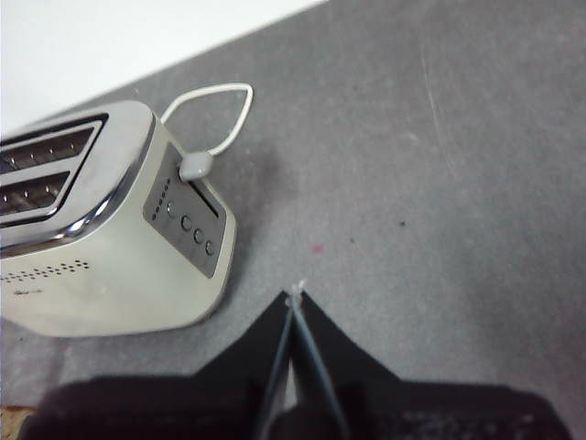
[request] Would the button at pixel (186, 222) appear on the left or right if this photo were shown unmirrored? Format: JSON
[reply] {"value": "left"}
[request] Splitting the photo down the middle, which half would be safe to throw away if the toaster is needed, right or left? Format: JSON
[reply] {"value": "right"}
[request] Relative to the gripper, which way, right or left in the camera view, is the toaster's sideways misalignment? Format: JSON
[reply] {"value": "left"}
